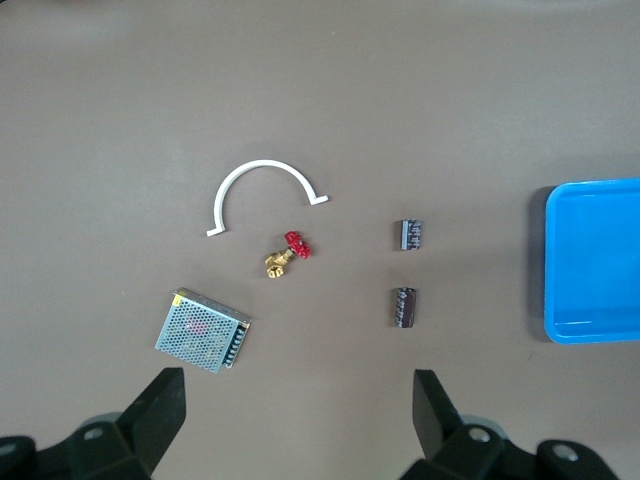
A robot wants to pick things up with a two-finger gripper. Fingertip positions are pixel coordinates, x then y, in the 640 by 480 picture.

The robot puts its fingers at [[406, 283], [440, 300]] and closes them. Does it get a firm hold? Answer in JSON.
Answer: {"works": false, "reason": "slips"}

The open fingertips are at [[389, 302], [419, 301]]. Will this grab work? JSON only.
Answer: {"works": true}

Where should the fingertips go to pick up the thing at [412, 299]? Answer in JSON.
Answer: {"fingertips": [[390, 303], [418, 305]]}

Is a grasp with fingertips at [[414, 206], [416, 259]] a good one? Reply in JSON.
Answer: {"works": true}

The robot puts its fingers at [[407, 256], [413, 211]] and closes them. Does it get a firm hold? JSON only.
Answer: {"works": true}

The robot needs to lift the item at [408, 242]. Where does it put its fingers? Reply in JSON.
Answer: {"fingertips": [[394, 233], [422, 234]]}

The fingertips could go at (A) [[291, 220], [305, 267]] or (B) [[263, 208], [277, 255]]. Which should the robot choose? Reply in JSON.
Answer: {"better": "A", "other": "misses"}

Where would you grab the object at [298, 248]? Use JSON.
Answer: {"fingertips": [[289, 251], [307, 235]]}

